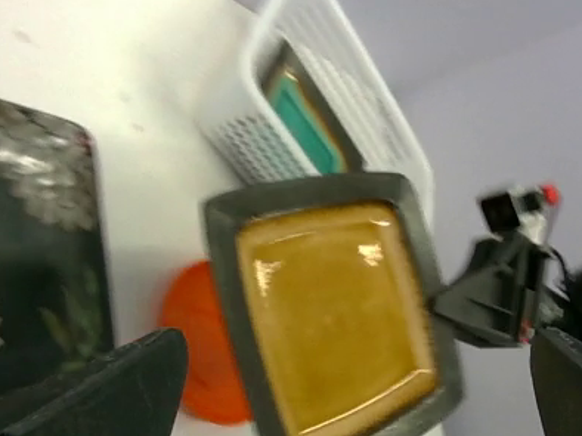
**Give me the side offset to the black floral plate near x=6, y=293, measured from the fingertips.**
It comes to 9 inches to the left.

**How far into the scene is the black floral plate near x=6, y=293, counting from the camera?**
14 inches or so.

